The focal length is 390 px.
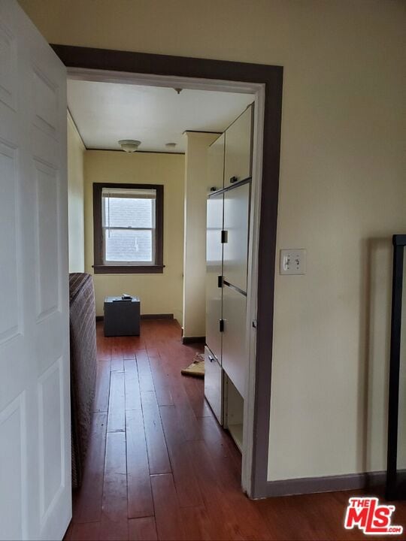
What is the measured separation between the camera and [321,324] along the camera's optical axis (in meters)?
1.99

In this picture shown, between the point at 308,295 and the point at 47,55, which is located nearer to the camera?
the point at 47,55

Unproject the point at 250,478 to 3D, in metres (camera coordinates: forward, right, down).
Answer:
(2.00, 0.24, 1.05)

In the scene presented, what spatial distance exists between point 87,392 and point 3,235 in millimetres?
1482

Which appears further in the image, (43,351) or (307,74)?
(307,74)

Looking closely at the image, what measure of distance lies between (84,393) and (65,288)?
840mm

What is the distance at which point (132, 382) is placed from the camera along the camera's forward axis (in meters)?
3.49

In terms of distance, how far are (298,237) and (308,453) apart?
1117mm

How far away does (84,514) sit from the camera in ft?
6.13

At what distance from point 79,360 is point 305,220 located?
1.38 m

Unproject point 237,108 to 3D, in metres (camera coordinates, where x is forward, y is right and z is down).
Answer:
(3.69, 0.33, -1.52)

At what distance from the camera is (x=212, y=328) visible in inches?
116

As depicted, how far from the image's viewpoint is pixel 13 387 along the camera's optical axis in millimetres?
1243

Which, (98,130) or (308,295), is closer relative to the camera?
(308,295)

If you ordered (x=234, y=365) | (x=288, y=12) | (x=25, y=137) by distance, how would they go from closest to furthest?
(x=25, y=137)
(x=288, y=12)
(x=234, y=365)

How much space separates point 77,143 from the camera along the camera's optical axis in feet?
15.5

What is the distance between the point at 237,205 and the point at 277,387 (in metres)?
1.07

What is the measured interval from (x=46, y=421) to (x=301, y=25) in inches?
79.9

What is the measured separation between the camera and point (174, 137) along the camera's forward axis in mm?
4812

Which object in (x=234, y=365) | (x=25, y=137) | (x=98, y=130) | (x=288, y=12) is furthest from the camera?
(x=98, y=130)

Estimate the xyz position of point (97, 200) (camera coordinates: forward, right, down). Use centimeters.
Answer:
(564, -151, -101)

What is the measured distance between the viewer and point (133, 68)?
66.2 inches

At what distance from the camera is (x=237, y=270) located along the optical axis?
7.68 feet
